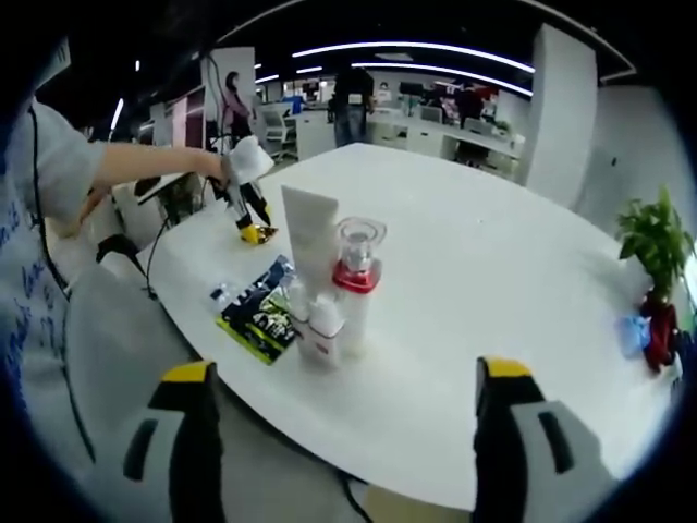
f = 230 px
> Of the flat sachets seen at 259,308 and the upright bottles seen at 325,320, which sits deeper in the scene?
the flat sachets
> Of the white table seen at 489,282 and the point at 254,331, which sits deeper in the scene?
the white table seen at 489,282
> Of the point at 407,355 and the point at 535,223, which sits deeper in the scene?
the point at 535,223
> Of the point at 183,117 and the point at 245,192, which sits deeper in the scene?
the point at 183,117
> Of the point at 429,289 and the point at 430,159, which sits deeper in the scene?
the point at 430,159
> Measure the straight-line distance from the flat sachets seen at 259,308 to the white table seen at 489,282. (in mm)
about 382 millimeters
